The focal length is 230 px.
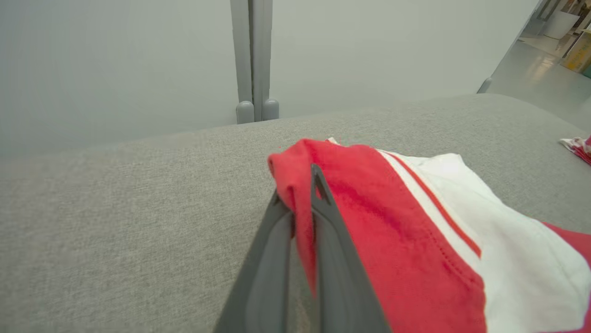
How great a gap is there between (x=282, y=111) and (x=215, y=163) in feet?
1.359

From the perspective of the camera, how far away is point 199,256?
140mm

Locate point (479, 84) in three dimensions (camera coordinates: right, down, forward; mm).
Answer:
(706, -290, 834)

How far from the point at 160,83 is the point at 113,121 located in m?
0.132

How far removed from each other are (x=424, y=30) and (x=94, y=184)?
0.739 m

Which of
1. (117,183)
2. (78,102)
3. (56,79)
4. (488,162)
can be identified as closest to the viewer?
(117,183)

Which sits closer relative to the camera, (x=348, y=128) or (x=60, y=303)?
(x=60, y=303)

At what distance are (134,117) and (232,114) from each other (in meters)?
0.207

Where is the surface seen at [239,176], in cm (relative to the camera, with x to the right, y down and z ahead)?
(-4.9, 1.5, 19.5)

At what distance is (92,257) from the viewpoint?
0.434 feet

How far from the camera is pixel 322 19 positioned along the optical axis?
1.552ft

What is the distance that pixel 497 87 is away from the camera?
3.477 ft

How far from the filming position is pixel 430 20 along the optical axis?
565mm

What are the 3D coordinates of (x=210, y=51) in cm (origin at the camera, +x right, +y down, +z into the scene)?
(-16.7, -21.4, 43.6)

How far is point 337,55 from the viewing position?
541 mm

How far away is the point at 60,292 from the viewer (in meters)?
0.116

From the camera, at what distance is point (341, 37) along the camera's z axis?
514mm

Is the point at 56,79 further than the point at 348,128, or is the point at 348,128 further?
the point at 56,79

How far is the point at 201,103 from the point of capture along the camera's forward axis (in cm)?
50.0

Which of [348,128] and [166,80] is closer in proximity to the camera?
[348,128]

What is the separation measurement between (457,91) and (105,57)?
1028 mm

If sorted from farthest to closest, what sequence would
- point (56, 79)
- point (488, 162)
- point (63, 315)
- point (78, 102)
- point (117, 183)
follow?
point (78, 102)
point (56, 79)
point (488, 162)
point (117, 183)
point (63, 315)
